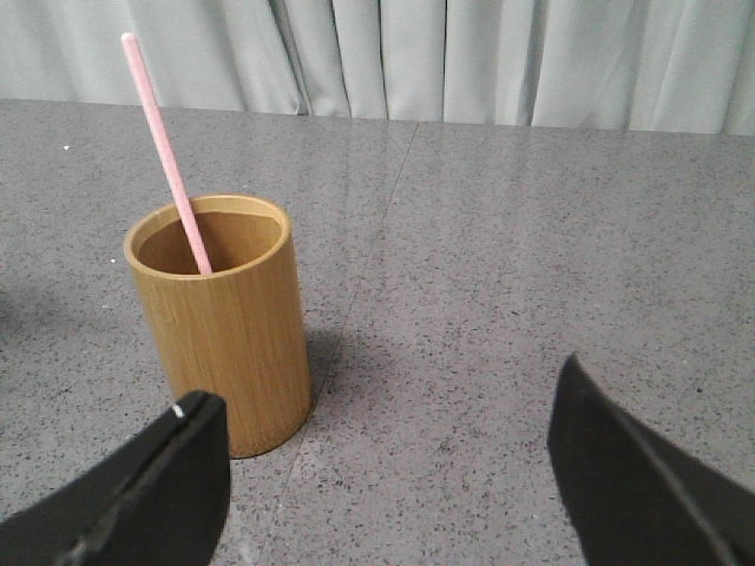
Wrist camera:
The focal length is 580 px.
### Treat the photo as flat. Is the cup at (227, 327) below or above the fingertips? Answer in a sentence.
In the photo, the cup at (227, 327) is above the fingertips.

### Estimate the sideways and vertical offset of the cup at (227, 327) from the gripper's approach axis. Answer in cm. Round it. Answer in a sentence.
The sideways and vertical offset from the gripper's axis to the cup at (227, 327) is 8 cm left and 5 cm down.

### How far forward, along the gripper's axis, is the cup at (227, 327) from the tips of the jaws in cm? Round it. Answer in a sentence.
In the pointing direction, the distance still to close between the jaws and the cup at (227, 327) is 16 cm.

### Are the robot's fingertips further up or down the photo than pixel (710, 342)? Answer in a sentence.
In the photo, the robot's fingertips appear further down.

